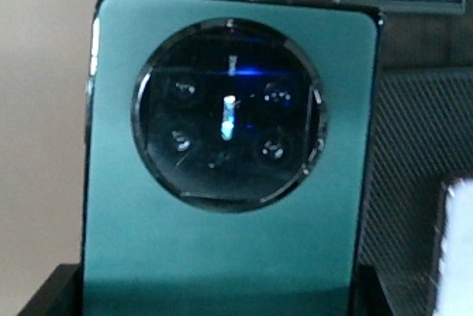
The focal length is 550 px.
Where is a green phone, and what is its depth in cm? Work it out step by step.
Location: (228, 103)
Edge pixels: (84, 204), (358, 228)
Size in the image = √((358 - 84)² + (228 - 204)²) = 275 px
Real size ≈ 6.8 cm
Distance = focal length · real size / size in the image = 550 · 6.8 / 275 = 13.6 cm
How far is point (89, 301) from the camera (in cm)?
13.6
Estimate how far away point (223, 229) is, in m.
0.134
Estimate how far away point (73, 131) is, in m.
0.381
